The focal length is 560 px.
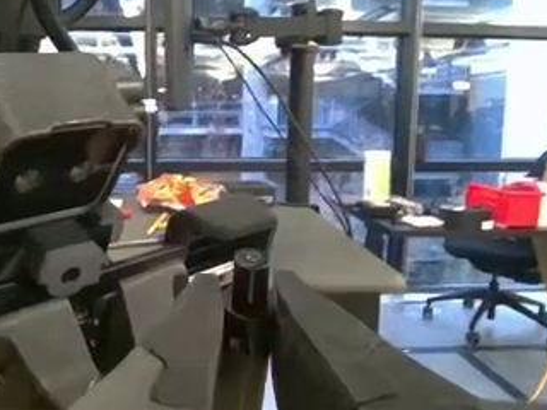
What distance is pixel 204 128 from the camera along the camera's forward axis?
10.080 feet

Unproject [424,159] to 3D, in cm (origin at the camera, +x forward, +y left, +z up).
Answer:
(350.7, -89.5, 27.6)

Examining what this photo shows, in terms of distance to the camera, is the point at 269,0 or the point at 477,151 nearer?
the point at 269,0

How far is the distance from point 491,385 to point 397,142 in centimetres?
146.9

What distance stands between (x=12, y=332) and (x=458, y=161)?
3615 millimetres

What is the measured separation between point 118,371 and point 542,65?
12.954 ft

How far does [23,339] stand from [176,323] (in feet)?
0.323

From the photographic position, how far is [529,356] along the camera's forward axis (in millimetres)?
2821

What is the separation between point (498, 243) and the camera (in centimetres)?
296.3

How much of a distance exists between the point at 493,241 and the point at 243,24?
2.413m

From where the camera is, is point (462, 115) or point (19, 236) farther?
point (462, 115)

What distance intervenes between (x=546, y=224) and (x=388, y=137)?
1429mm

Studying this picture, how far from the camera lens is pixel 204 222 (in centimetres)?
20.5

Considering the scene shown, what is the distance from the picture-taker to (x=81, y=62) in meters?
0.171

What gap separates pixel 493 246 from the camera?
2965 millimetres

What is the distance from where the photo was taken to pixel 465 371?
8.616ft

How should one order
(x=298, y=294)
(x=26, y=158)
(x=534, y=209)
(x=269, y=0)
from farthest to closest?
(x=269, y=0) > (x=534, y=209) > (x=26, y=158) > (x=298, y=294)

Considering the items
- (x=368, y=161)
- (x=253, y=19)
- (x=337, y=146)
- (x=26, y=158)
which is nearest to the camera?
(x=26, y=158)

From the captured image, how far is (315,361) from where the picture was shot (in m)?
0.072

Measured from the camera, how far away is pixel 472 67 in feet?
11.388

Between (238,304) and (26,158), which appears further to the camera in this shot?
(26,158)

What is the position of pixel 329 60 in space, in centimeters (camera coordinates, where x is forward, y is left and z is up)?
(327.0, -30.8, 83.6)

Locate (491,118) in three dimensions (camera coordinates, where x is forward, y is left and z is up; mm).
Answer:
(3554, -1297, 525)
